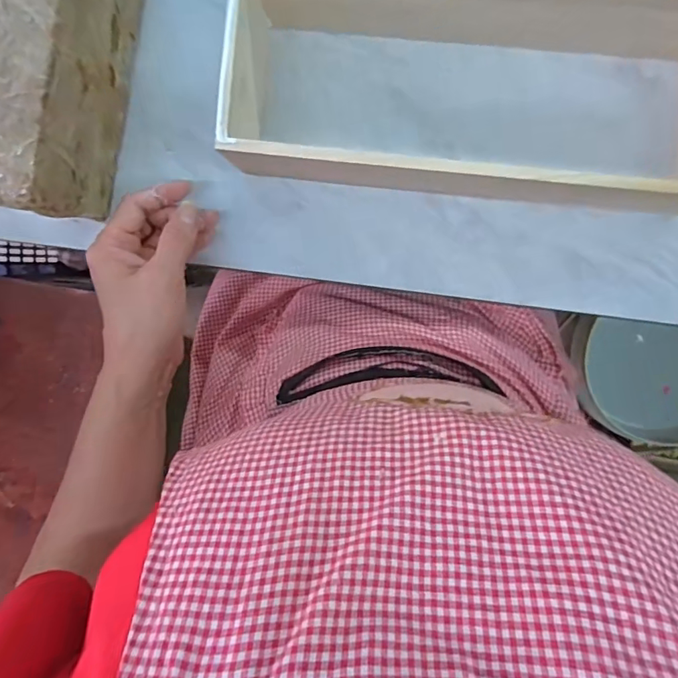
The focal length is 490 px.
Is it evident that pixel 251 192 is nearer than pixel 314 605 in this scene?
No

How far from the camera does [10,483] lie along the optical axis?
714 millimetres

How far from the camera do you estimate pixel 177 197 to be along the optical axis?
362 mm

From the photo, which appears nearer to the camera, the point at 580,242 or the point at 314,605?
the point at 314,605

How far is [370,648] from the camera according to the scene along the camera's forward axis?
165 millimetres

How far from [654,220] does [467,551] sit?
1.040 ft

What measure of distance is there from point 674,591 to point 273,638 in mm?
135

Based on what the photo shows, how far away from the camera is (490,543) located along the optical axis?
0.618ft

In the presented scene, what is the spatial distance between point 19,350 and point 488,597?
0.722 m

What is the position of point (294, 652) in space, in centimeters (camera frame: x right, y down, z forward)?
(-1.4, 9.6, 16.2)

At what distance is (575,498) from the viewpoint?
0.194m

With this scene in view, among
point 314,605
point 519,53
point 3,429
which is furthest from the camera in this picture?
point 3,429

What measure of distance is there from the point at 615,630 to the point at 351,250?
290mm

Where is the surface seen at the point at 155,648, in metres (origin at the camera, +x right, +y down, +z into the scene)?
(-0.059, 0.098, 0.168)

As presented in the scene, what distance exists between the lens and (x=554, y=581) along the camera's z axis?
175mm

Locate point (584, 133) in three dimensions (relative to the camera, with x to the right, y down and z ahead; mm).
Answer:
(191, -161, 367)

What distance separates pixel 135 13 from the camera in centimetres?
35.6

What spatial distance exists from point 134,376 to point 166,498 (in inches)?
5.29

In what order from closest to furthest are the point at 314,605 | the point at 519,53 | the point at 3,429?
the point at 314,605 < the point at 519,53 < the point at 3,429

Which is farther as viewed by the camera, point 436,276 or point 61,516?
point 436,276

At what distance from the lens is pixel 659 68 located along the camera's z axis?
354mm

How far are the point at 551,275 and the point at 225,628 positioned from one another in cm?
33.2

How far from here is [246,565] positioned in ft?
0.602
